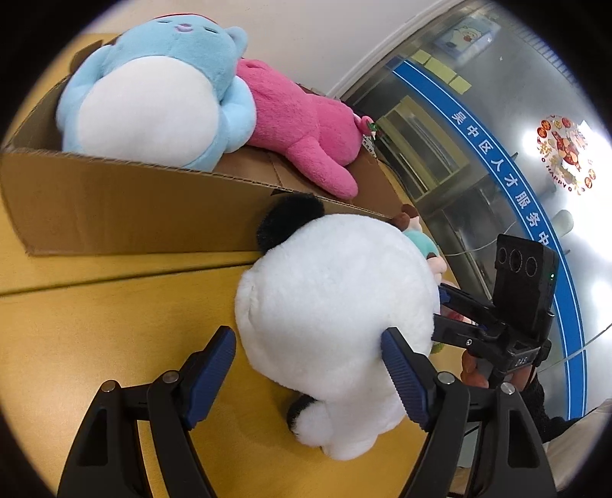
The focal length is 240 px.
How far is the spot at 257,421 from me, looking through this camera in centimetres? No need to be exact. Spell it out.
Thirteen centimetres.
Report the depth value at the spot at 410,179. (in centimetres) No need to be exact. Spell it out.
Eighty-two centimetres.
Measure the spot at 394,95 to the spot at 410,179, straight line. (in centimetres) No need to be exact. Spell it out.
Forty centimetres.
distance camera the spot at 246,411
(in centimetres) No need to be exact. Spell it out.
Thirteen centimetres.
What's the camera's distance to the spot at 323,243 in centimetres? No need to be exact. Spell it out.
Fourteen centimetres.
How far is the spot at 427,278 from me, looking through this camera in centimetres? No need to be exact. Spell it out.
Fourteen centimetres.
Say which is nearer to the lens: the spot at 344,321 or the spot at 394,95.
The spot at 344,321.
